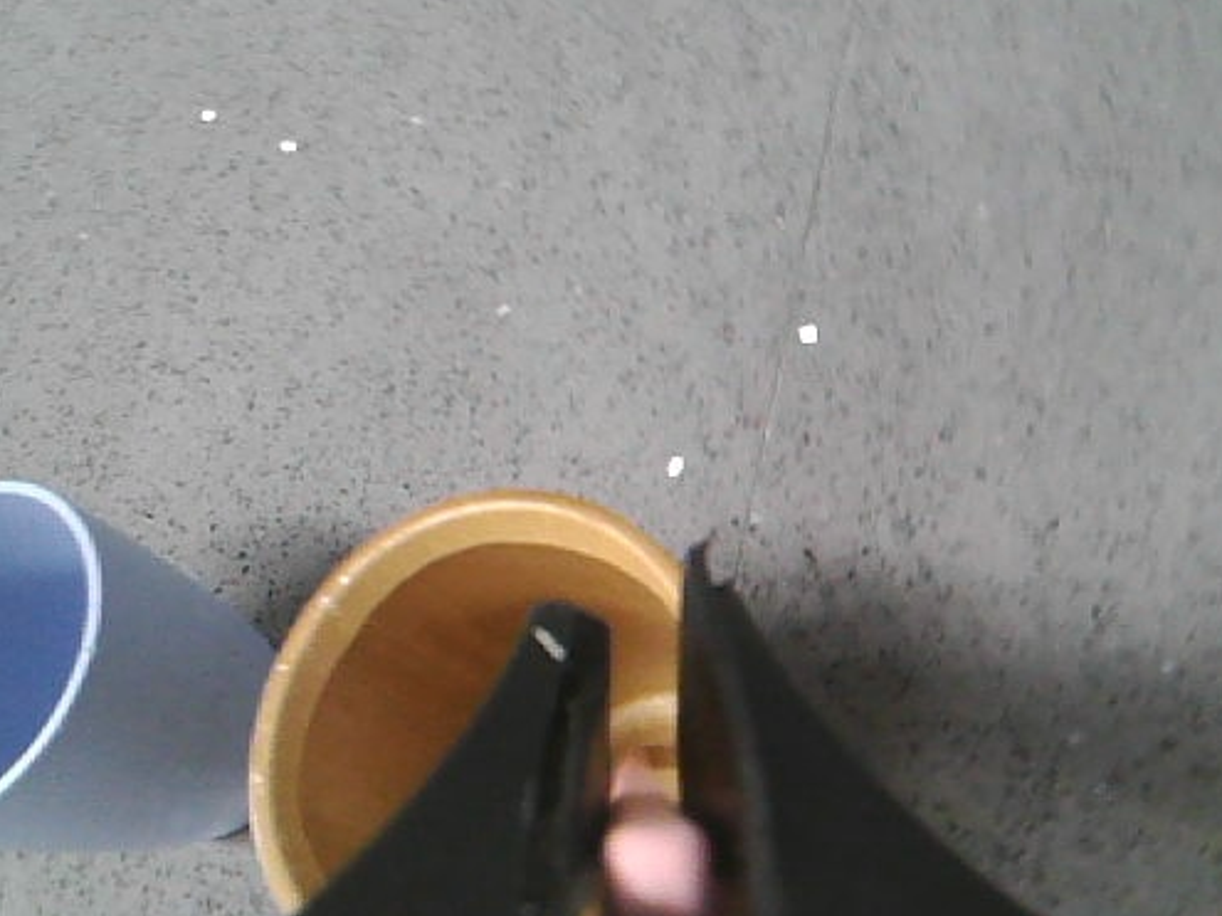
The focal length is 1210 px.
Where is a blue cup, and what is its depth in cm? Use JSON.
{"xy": [117, 732], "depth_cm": 26.4}
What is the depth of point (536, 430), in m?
0.37
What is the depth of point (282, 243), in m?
0.44
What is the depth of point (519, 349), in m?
0.39
